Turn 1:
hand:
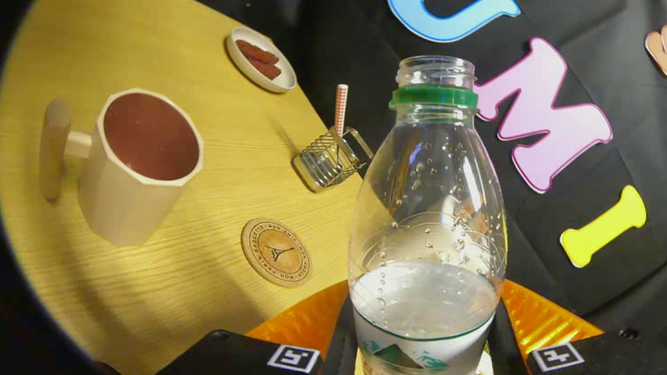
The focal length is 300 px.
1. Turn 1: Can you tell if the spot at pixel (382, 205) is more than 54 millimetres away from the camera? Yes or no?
Yes
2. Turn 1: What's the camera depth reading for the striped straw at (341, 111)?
Approximately 402 millimetres
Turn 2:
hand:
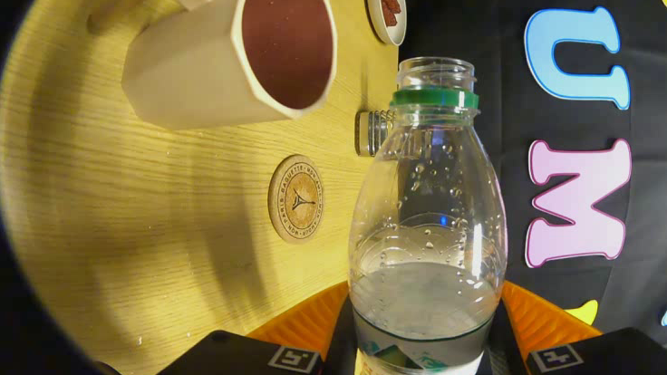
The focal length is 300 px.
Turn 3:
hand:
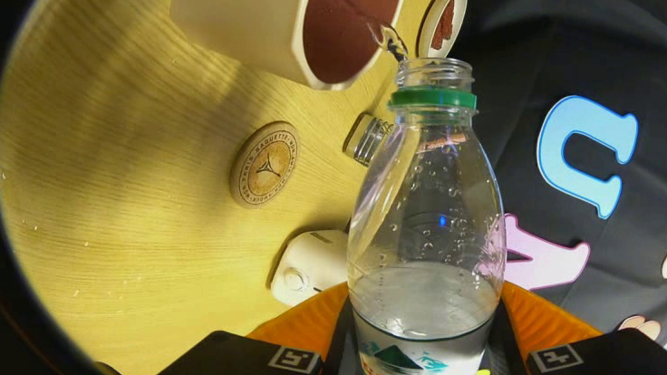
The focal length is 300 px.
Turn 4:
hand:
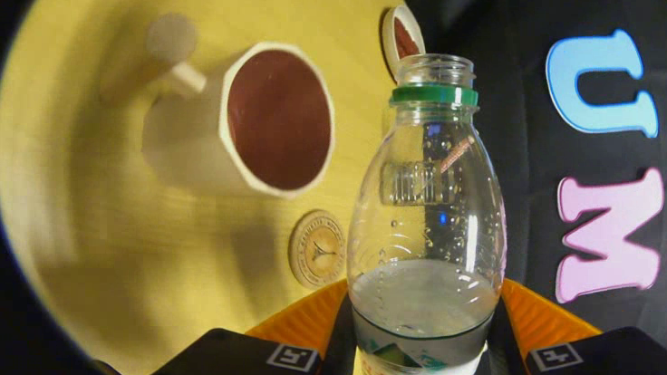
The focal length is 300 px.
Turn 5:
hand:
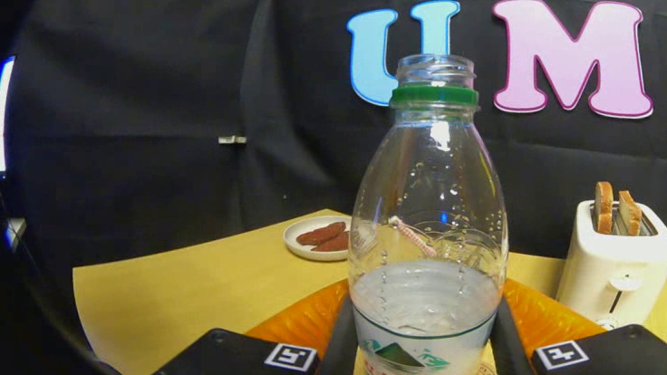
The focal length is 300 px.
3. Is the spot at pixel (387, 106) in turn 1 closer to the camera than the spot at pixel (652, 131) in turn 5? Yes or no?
No
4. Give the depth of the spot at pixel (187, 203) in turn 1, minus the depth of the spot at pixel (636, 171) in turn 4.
-119 millimetres
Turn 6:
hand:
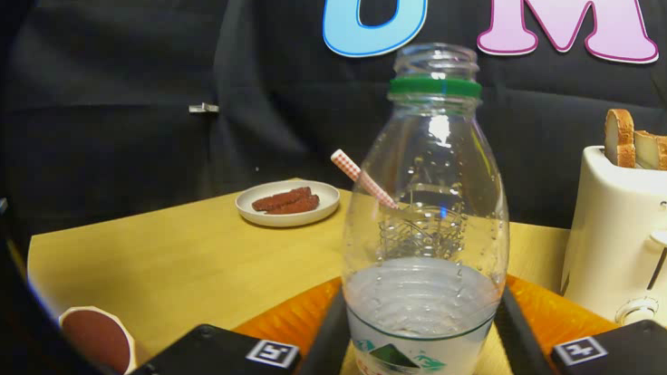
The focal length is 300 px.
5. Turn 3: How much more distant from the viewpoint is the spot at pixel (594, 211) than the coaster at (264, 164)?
Approximately 224 millimetres
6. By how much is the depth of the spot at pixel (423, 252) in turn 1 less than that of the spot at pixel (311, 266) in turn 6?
248 millimetres
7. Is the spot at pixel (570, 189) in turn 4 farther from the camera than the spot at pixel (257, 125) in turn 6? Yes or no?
No
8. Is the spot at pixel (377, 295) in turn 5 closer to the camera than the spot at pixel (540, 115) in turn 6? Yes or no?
Yes
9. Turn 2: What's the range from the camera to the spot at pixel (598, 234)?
Approximately 498 millimetres
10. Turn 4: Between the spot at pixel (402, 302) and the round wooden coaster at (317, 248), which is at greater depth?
The round wooden coaster at (317, 248)
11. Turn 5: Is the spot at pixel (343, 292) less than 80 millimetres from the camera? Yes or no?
No
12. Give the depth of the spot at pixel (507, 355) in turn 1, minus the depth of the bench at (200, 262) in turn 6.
-281 millimetres
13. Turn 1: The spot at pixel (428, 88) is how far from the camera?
Approximately 89 millimetres
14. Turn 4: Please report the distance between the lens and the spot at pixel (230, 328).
Approximately 214 millimetres
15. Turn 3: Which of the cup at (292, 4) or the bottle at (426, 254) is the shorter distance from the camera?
The cup
